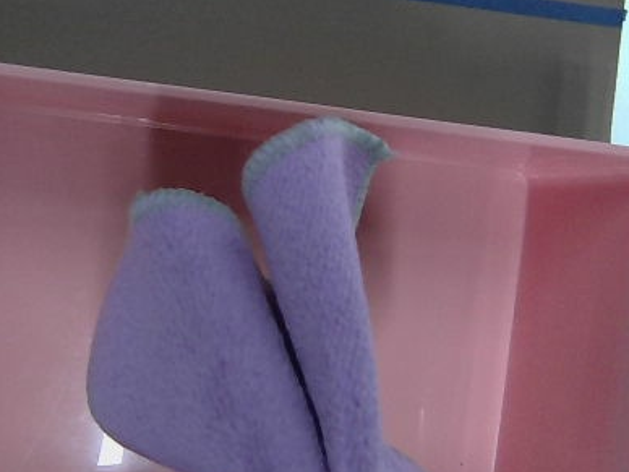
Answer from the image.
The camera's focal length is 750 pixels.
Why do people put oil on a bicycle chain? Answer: Oil reduces friction and wear and helps keep the chain from rusting.
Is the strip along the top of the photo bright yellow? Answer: No, it's blue.
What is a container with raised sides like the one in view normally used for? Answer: It is normally used for holding or storing things.
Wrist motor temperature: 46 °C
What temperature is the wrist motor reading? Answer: 46 °C
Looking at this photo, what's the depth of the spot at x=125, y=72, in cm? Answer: 35.9
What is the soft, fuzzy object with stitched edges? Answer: It is a piece of cloth, much like a cleaning towel.
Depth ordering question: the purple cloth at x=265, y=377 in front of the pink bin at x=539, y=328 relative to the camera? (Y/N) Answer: Y.
